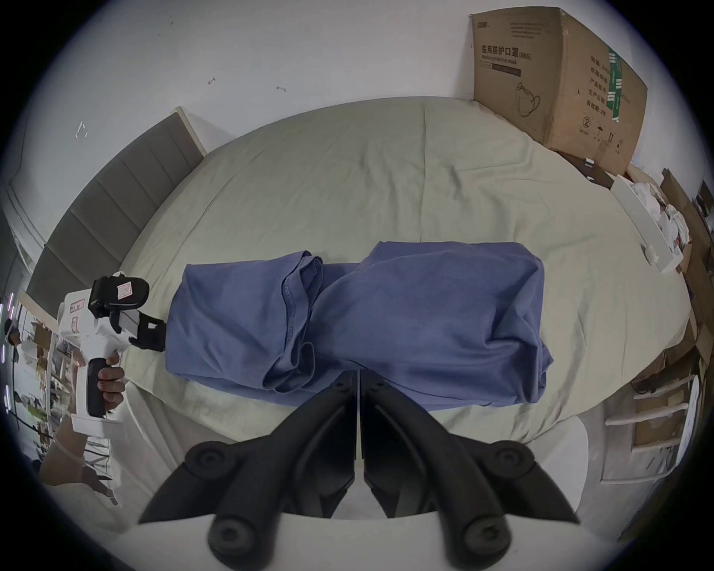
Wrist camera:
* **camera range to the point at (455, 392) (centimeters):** 14.9
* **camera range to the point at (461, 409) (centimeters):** 14.9
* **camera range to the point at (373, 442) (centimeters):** 7.8
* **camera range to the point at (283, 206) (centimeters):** 33.5
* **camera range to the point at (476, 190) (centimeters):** 27.5
